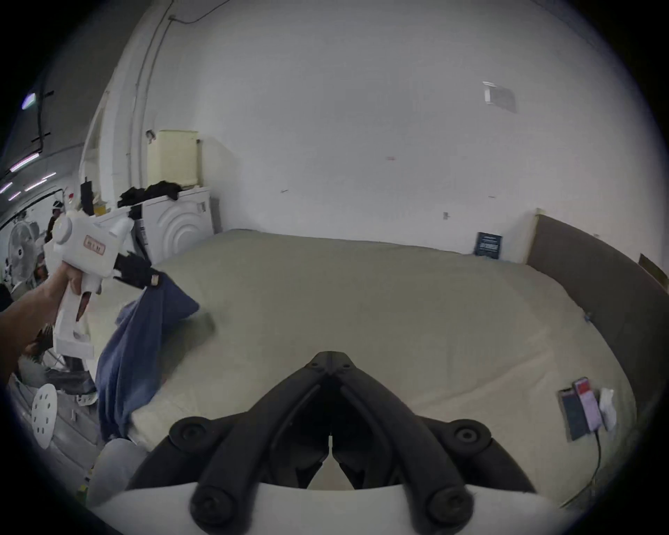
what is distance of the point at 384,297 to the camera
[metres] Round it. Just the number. 0.57
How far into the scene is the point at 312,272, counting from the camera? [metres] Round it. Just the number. 0.73
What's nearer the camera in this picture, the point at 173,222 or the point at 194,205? point at 173,222
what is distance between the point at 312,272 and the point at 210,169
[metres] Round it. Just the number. 1.35
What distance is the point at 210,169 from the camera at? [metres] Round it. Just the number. 1.28
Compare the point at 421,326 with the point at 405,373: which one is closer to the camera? point at 405,373
